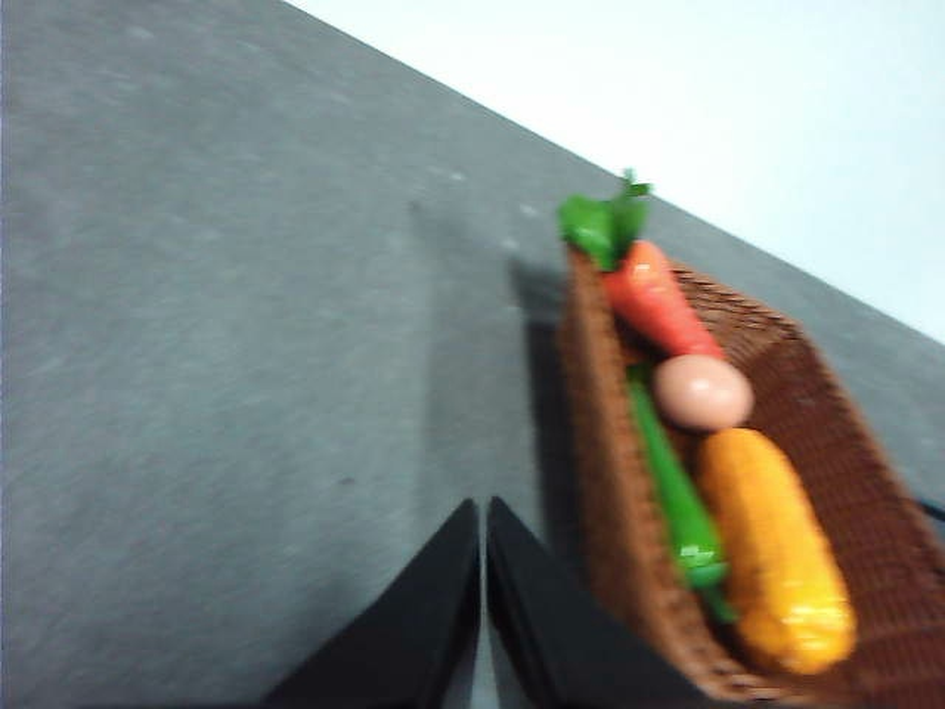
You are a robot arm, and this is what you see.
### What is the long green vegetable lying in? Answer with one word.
basket

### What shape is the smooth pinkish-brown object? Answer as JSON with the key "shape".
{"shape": "oval"}

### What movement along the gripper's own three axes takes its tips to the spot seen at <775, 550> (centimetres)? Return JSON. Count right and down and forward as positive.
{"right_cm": 12.1, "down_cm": 10.4, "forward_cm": 13.0}

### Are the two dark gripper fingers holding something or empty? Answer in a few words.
empty, holding nothing

